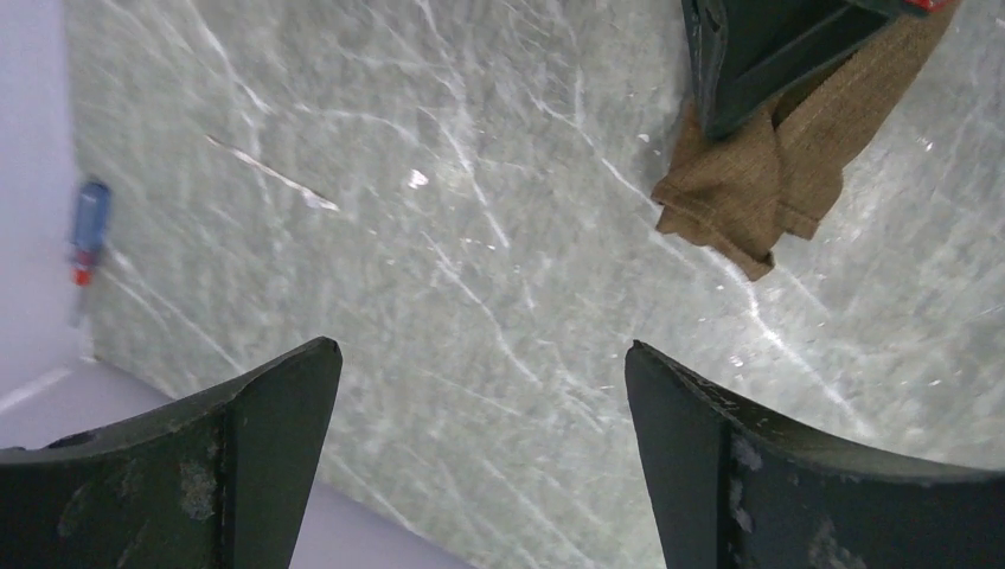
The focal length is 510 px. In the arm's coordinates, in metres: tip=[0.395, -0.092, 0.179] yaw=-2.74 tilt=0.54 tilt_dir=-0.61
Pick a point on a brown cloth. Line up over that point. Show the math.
Brown cloth: at (748, 189)
Where the gripper would land: (581, 203)
Offset right in the picture ~ 0.081 m
Offset up in the picture ~ 0.023 m
Picture right, in the arm's axes = (cos(yaw), sin(yaw)) = (cos(-2.74), sin(-2.74)) = (-0.920, -0.391)
Picture up, in the arm's axes = (-sin(yaw), cos(yaw)) = (0.391, -0.920)
Move = offset right * picture right + offset up * picture up = 0.081 * (-0.920, -0.391) + 0.023 * (0.391, -0.920) = (-0.066, -0.053) m
Goal = tip + move = (0.395, -0.092) + (-0.066, -0.053) = (0.329, -0.145) m
Distance to move = sqrt((-0.066)**2 + (-0.053)**2) = 0.085 m
Already lined up (within 0.02 m)? 0.085 >= 0.02, so no
